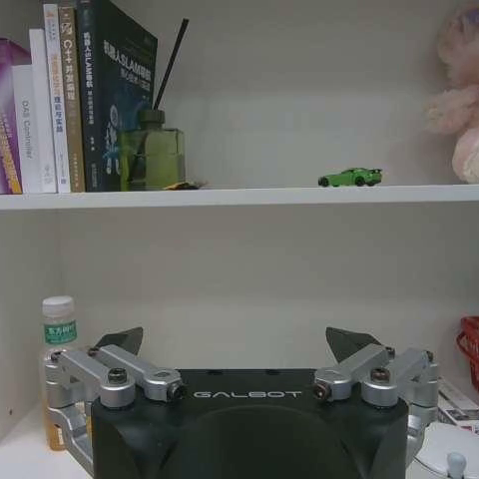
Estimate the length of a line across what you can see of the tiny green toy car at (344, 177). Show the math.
Physical size ~ 8.0 cm
Opposite edges: (318, 178), (381, 176)
Size in pixels = sqrt((381 - 318)**2 + (178 - 176)**2) = 63 px
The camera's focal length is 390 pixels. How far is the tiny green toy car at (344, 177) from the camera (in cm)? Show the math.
Distance = focal length * physical size / size in pixels = 390 * 8.0 / 63 = 49.5 cm
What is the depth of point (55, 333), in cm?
51.5
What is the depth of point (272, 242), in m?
0.70
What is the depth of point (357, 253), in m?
0.69
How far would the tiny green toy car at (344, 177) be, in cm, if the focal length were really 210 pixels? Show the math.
Distance = focal length * physical size / size in pixels = 210 * 8.0 / 63 = 26.7 cm
